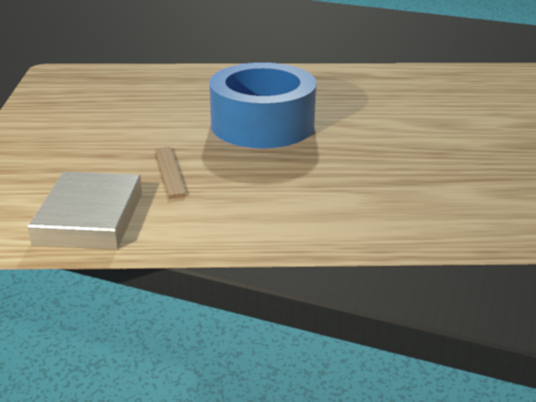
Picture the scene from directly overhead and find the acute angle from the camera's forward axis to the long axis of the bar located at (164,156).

15°

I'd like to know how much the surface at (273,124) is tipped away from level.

90°

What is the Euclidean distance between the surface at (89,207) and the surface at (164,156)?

0.127 metres

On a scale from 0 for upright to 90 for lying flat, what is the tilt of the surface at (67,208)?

90°

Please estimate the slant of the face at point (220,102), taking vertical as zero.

0°

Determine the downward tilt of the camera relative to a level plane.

31°

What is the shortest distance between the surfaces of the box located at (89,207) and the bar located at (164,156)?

0.022 metres

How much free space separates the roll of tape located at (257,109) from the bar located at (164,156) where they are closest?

0.053 metres

